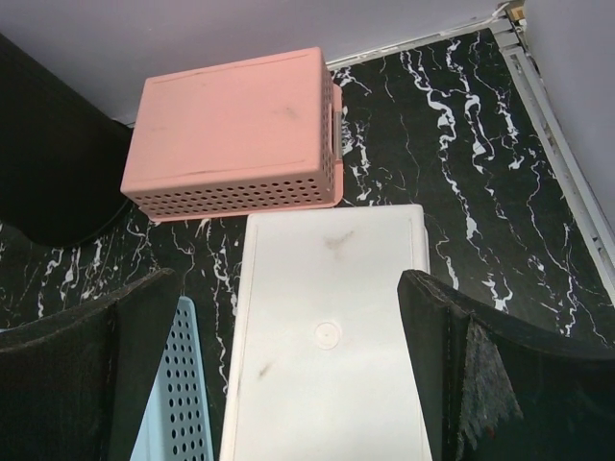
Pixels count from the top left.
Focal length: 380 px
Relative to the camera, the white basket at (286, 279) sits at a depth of 38.7 centimetres.
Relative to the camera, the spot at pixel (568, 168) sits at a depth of 44.1 centimetres.
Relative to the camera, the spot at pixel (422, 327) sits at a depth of 12.0 centimetres.
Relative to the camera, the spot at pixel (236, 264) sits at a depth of 50.2 centimetres.
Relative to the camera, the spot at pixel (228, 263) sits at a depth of 50.5 centimetres.
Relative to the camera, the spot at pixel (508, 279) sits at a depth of 41.7 centimetres.
